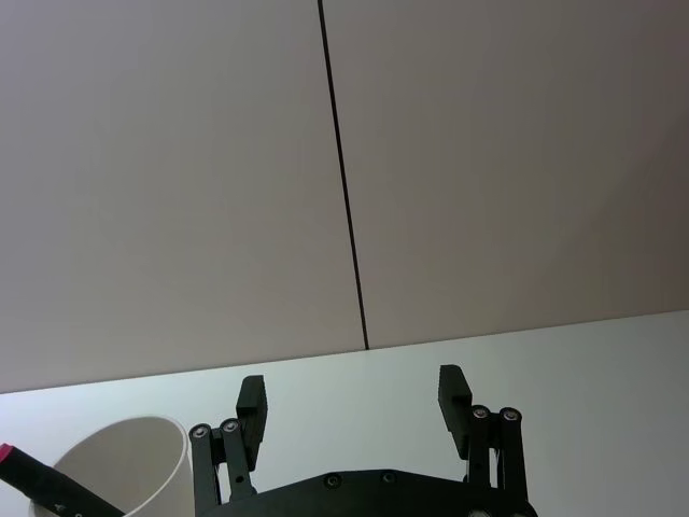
Operator: Could you estimate how far the surface at x=607, y=145 is from the camera? Roughly is fine. Reply in plain English.
Robot: Looking through the camera, the surface at x=607, y=145 is about 0.43 metres away.
Operator: What's the range from the camera to the surface at x=339, y=445? Roughly is fine. Reply in plain English.
Robot: Relative to the camera, the surface at x=339, y=445 sits at a depth of 0.41 metres.
Operator: Can you estimate how far the surface at x=339, y=445 is from the surface at x=413, y=84? Roughly is fine. Reply in plain English.
Robot: The Euclidean distance from the surface at x=413, y=84 to the surface at x=339, y=445 measures 0.35 metres.
Operator: Measure how far the surface at x=521, y=119 and the surface at x=94, y=89 are from each other. Roughly is fine. Reply in plain English.
Robot: A straight line from the surface at x=521, y=119 to the surface at x=94, y=89 would be 0.42 metres long.
Operator: What is the depth value of the surface at x=94, y=89? Roughly is fine. Reply in plain English.
Robot: The surface at x=94, y=89 appears at a camera distance of 0.41 metres.
Operator: In this image, which is closer: the surface at x=463, y=470 or the surface at x=169, y=483? Reply in plain English.
Robot: Checking the surface at x=463, y=470 against the surface at x=169, y=483, the one with less depth is the surface at x=169, y=483.
Operator: Depth reading at the surface at x=521, y=119? Roughly is fine. Reply in plain English.
Robot: Along the camera's viewing axis, the surface at x=521, y=119 is 0.42 metres out.
Operator: camera to the surface at x=413, y=84 distance pls
Roughly is fine. Reply in plain English.
Robot: In camera coordinates, the surface at x=413, y=84 has a depth of 0.41 metres.
